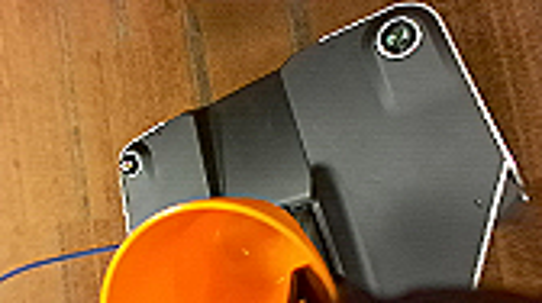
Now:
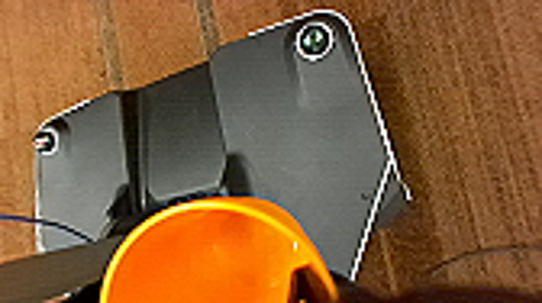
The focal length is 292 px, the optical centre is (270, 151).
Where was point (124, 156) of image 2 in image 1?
[204, 174]
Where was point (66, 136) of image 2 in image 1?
[147, 158]
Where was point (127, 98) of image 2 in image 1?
[199, 117]
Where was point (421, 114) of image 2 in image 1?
[516, 101]
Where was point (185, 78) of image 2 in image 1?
[254, 91]
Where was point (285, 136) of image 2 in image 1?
[374, 144]
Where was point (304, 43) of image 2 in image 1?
[387, 41]
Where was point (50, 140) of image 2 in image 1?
[133, 162]
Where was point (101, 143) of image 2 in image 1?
[181, 162]
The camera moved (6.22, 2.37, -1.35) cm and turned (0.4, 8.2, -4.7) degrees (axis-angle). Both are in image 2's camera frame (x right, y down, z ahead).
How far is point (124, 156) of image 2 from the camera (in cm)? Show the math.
In image 1: (204, 174)
Lens distortion: small
Without the rotation = (204, 174) rotated by (-0.4, -8.2, 4.7) degrees = (156, 170)
Disparity in x = 156 - 124 = 32 px
Pixels from centre = 156 - 270 = -114 px
Depth = (focal length * move right - pixels from centre * move ahead) / disparity = (292 * 6.22 - (-114) * (-1.35)) / 32 = (1816.24 - 153.9) / 32 = 1662.34 / 32 = 51.9 cm
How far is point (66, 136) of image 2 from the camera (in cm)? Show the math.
In image 1: (147, 158)
Lens distortion: small
Without the rotation = (147, 158) rotated by (-0.4, -8.2, 4.7) degrees = (94, 148)
Disparity in x = 94 - 66 = 28 px
Pixels from centre = 94 - 270 = -176 px
Depth = (focal length * move right - pixels from centre * move ahead) / disparity = (292 * 6.22 - (-176) * (-1.35)) / 28 = (1816.24 - 237.6) / 28 = 1578.64 / 28 = 56.4 cm
